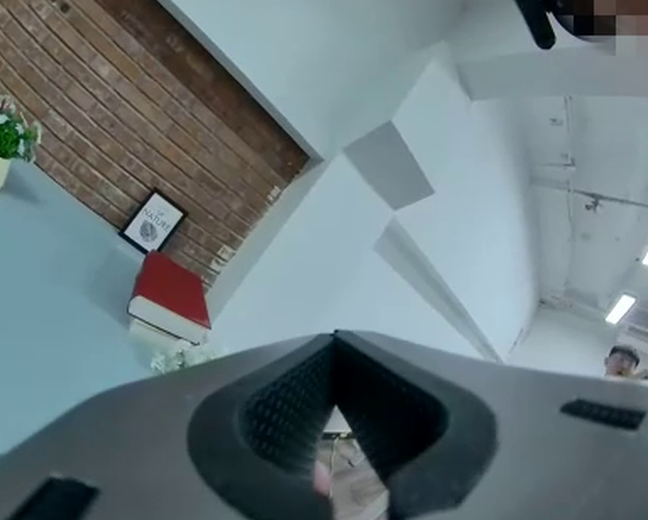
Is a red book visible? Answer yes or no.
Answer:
yes
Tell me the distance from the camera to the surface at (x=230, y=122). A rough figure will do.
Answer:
About 0.83 m.
